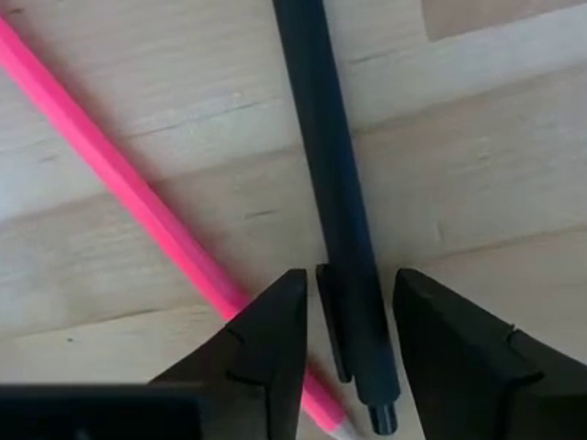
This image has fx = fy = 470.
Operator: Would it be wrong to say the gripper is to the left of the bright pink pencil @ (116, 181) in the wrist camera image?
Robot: yes
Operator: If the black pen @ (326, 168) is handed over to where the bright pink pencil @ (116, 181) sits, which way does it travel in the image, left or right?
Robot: left
